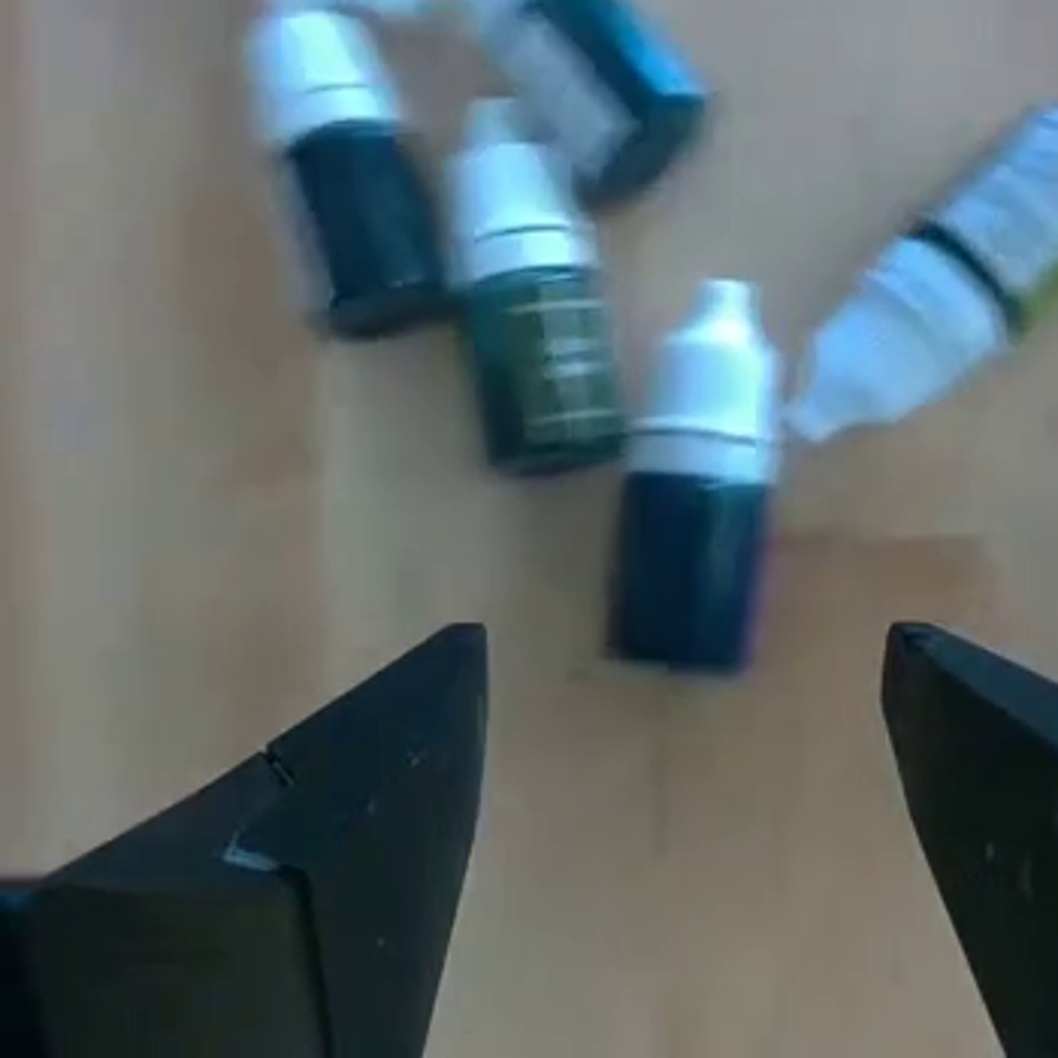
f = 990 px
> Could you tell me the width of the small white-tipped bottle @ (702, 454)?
18 mm
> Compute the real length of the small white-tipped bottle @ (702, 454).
49 mm
